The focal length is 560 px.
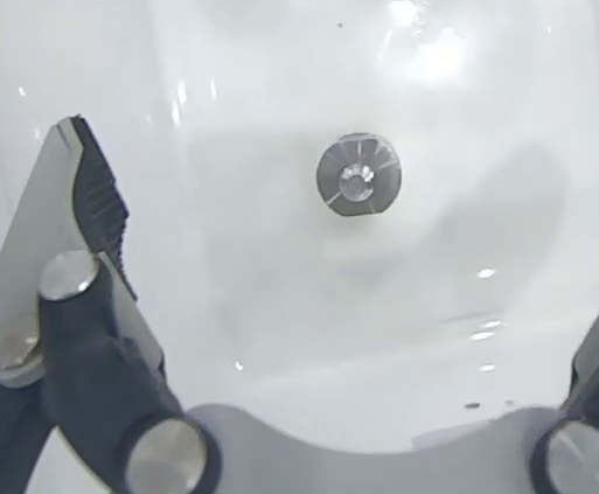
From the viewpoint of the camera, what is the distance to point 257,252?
22.1cm

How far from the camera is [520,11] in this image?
0.186m

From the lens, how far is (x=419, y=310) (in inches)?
8.61

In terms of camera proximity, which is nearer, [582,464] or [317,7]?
[582,464]

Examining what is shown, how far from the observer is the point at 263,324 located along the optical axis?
0.747 feet

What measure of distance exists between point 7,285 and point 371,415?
6.17 inches

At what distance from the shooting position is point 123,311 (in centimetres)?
9.1

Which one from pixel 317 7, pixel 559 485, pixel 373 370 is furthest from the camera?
pixel 373 370

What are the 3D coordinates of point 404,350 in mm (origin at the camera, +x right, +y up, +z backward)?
(38, -39, -223)

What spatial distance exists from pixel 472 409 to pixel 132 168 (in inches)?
6.01

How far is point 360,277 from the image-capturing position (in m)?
0.219

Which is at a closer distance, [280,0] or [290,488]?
[290,488]

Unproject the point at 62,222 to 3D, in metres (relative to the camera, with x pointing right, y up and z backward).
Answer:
(-0.040, 0.005, -0.104)

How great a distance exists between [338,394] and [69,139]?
0.148 m

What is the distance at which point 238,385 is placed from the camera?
0.232m

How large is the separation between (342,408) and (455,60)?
0.135m

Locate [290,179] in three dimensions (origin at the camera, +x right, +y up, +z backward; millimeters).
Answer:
(-5, 25, -214)

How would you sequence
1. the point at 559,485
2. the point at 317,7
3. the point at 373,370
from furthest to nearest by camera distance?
the point at 373,370, the point at 317,7, the point at 559,485

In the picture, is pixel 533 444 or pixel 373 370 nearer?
pixel 533 444

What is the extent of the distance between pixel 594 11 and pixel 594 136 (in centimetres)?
4.8

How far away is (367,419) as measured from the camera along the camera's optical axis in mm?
229

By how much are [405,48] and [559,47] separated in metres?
0.059

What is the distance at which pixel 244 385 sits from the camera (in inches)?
9.15
